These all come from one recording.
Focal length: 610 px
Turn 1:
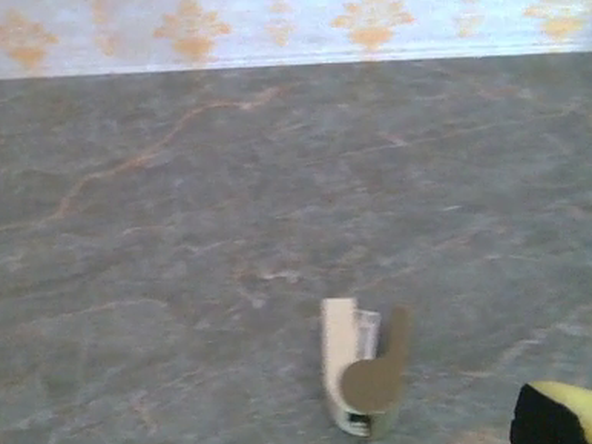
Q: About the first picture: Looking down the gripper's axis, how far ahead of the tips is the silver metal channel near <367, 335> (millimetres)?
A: 161 mm
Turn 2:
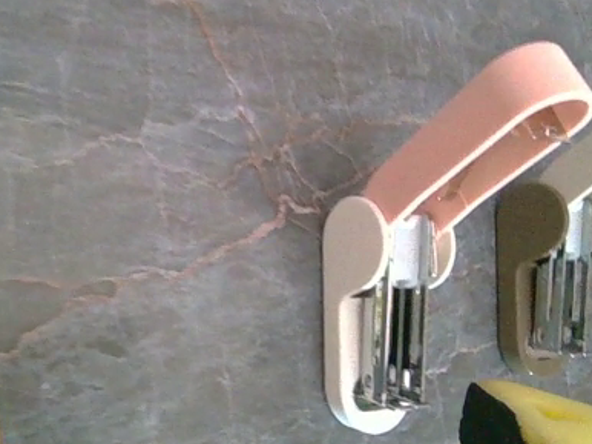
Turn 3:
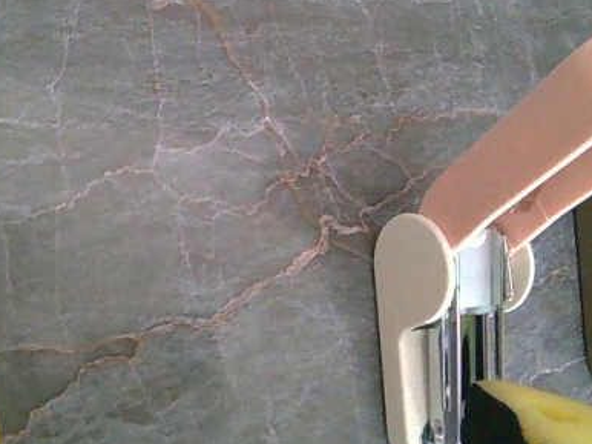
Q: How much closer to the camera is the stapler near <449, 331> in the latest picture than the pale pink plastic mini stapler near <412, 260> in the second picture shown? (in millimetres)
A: 28 mm
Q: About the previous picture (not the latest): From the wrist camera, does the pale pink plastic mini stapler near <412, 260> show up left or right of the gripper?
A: Right
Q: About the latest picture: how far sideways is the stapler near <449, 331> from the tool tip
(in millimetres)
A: Right 51 mm
